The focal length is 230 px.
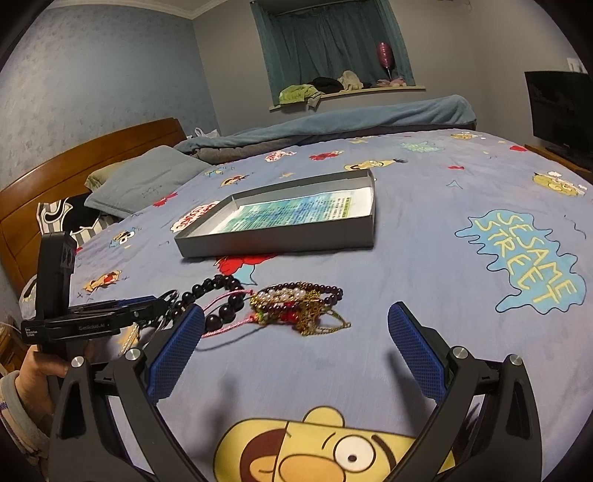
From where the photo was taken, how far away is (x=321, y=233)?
0.784 feet

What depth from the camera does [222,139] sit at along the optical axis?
1.28 metres

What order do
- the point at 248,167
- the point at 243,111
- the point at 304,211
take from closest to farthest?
the point at 304,211 → the point at 248,167 → the point at 243,111

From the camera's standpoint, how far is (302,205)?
1.281ft

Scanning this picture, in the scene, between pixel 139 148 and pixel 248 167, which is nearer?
pixel 248 167

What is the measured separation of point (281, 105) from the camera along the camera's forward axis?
2039 millimetres

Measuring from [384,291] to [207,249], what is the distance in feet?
0.79

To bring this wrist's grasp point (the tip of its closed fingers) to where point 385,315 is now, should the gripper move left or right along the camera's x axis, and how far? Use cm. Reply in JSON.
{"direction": "right", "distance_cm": 6.6}

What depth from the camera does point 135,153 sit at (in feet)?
4.01

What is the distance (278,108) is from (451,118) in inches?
70.30

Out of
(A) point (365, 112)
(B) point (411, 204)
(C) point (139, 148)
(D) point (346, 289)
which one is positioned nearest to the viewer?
(D) point (346, 289)

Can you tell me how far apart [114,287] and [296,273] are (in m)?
0.35

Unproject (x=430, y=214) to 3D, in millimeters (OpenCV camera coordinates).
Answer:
(171, -36, 249)

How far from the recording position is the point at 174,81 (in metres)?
1.57

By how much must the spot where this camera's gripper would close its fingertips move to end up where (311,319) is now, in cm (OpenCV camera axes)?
(1.1, 1.8, 2.9)

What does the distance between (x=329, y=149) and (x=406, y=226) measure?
727mm

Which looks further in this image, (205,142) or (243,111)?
(243,111)

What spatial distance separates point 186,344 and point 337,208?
11.63 inches

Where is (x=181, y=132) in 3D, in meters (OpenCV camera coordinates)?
(-0.987, -0.972, 1.663)

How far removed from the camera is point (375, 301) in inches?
6.52

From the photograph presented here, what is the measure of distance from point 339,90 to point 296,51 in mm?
926

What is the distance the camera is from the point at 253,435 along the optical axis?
9.8 cm

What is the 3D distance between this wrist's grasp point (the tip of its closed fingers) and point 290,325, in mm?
46

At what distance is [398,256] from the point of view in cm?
20.3

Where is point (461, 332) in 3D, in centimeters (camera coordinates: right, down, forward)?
(11.4, 6.0, 11.4)

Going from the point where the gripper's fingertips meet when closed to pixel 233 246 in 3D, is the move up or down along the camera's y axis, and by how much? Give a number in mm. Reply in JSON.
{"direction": "up", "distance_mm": 32}

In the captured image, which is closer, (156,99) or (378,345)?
(378,345)
